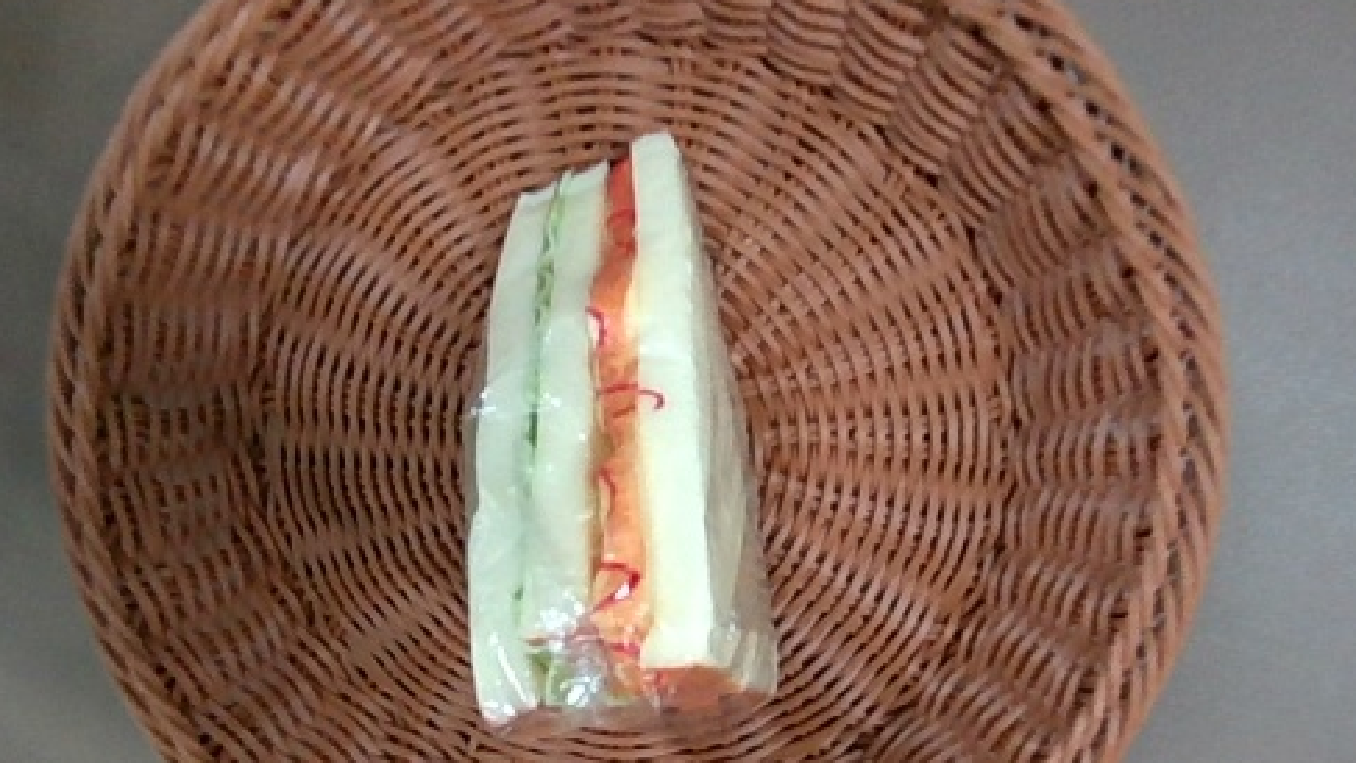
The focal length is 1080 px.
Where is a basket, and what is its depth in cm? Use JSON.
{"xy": [251, 243], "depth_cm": 29.6}
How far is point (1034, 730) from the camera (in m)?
0.27
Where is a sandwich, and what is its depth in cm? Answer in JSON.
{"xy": [608, 466], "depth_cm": 21.7}
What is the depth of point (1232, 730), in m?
0.31
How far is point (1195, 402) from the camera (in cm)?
24.3
